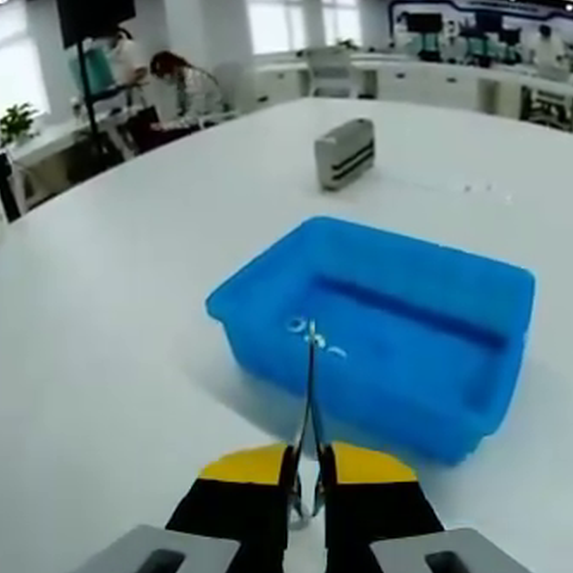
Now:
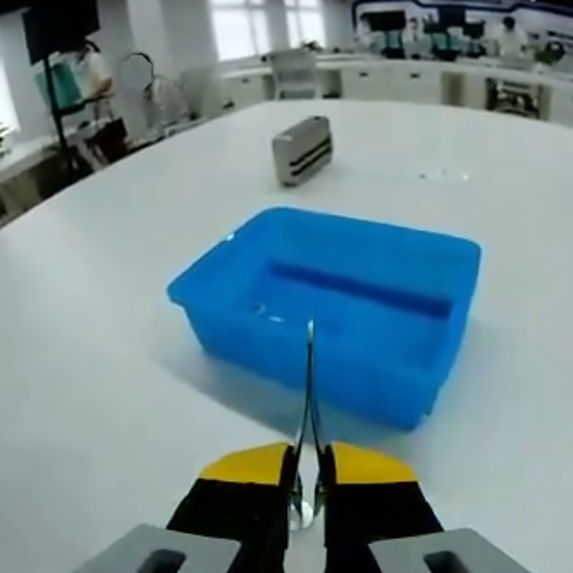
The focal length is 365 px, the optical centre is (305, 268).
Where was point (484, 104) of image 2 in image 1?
[519, 113]
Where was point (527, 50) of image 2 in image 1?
[562, 60]
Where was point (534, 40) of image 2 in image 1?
[569, 50]
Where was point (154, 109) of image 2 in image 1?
[187, 98]
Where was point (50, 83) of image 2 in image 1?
[83, 68]
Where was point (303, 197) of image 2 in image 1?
[346, 204]
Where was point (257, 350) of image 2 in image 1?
[301, 374]
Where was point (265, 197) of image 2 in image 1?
[306, 200]
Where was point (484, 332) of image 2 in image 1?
[529, 364]
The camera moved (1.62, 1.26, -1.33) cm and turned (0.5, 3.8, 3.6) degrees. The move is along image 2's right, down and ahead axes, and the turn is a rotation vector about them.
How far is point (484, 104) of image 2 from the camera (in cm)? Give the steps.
Match in image 1: (519, 113)
Lens distortion: too large to triangulate
Depth by eye ~ 403.7 cm
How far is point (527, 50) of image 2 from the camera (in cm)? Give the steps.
Match in image 1: (562, 60)
Lens distortion: too large to triangulate
Depth by eye ~ 367.2 cm
